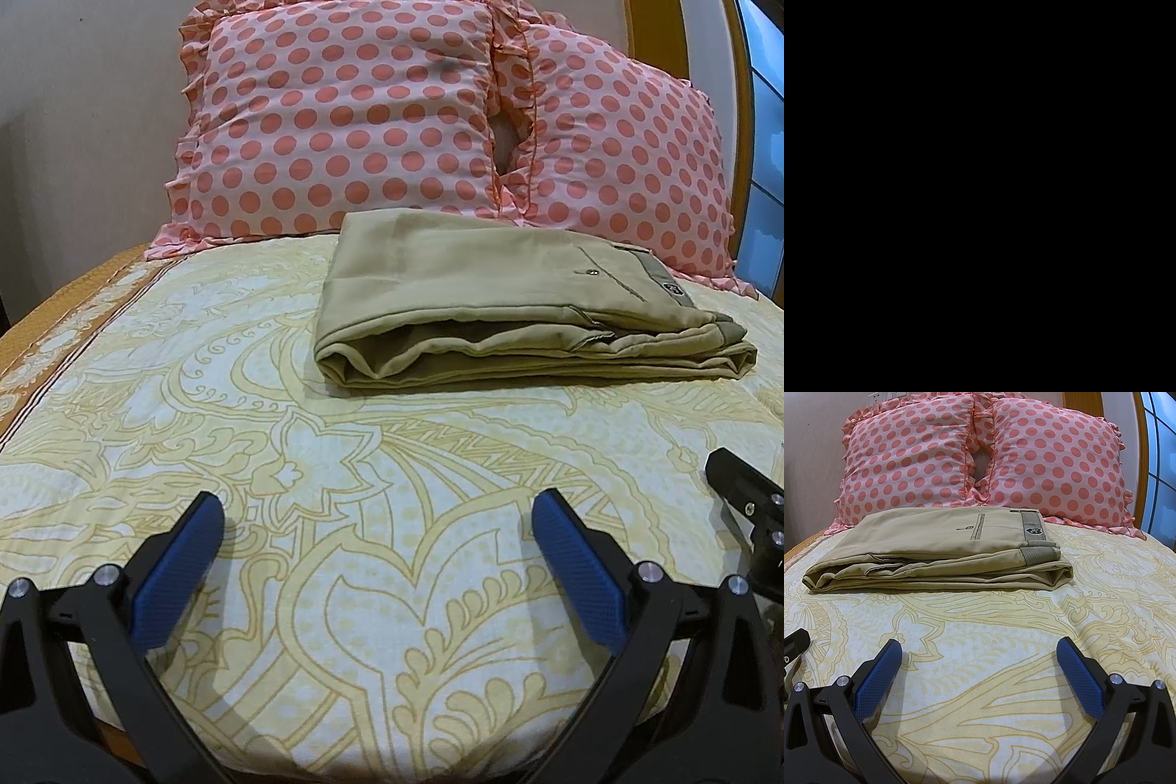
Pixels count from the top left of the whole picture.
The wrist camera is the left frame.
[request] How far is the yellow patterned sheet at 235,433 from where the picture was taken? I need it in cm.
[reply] Around 14.3 centimetres
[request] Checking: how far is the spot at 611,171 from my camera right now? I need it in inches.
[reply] Around 14.2 inches
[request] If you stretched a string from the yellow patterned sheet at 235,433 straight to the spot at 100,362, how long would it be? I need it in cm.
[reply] Around 14.2 centimetres
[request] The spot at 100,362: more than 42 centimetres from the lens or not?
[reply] Nope
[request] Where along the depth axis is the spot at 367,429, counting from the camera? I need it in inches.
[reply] Around 5.8 inches
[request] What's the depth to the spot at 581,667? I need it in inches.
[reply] Around 2.8 inches
